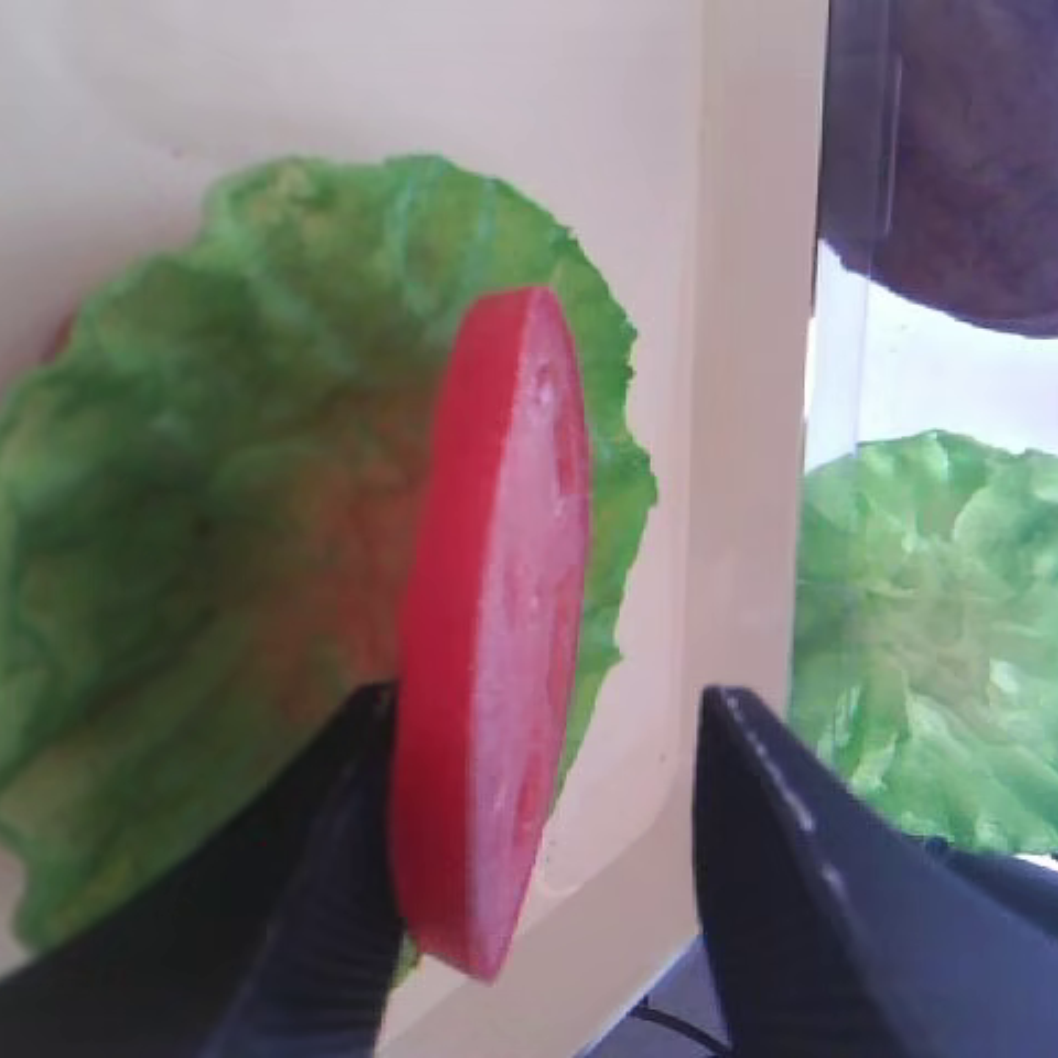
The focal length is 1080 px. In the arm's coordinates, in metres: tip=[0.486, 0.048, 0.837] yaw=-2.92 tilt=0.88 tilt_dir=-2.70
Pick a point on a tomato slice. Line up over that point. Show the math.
Tomato slice: pixel (494, 664)
Going straight down, the gripper lands at: (331, 651)
Offset right in the picture: about -0.016 m (measured in the arm's xy plane; from this camera angle, the point appears right of the landing spot)
Offset up in the picture: about 0.014 m
Picture right, in the arm's axes = (cos(yaw), sin(yaw)) = (cos(-2.92), sin(-2.92)) = (-0.976, -0.220)
Picture up, in the arm's axes = (-sin(yaw), cos(yaw)) = (0.220, -0.976)
Move = offset right * picture right + offset up * picture up = -0.016 * (-0.976, -0.220) + 0.014 * (0.220, -0.976) = (0.019, -0.010) m
New position = tip + move = (0.486, 0.048) + (0.019, -0.010) = (0.505, 0.038) m
Distance to move = sqrt(0.019^2 + (-0.010)^2) = 0.021 m
Lined up to begin with (within 0.02 m)? 0.021 >= 0.02, so no
